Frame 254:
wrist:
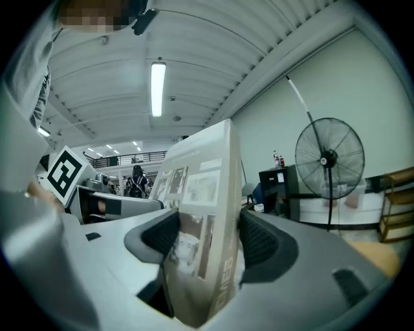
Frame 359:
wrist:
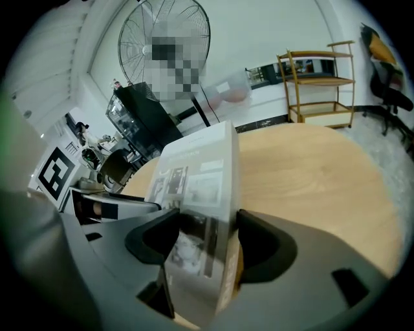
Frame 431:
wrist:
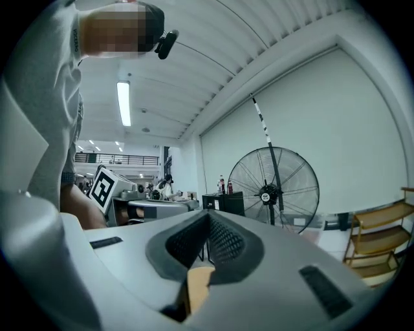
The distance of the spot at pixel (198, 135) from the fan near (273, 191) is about 2.4 m.
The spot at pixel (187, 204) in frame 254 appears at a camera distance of 0.1 m.
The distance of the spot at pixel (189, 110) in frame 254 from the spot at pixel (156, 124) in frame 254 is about 1.1 m.
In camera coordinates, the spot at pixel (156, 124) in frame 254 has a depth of 2.5 m.
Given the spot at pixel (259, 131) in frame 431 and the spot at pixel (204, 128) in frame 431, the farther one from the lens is the spot at pixel (204, 128) in frame 431.
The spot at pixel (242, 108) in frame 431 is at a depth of 1.5 m.
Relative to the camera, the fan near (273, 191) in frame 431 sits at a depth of 0.7 m.
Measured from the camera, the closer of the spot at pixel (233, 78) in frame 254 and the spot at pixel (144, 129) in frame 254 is the spot at pixel (233, 78) in frame 254.
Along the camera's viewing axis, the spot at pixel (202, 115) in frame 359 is 0.7 m out.
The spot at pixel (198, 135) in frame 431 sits 2.7 m from the camera.
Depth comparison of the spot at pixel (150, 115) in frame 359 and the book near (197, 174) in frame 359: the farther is the spot at pixel (150, 115) in frame 359.
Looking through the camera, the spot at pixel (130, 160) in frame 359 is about 1.2 m away.
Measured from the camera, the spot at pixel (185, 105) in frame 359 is 1.2 m away.
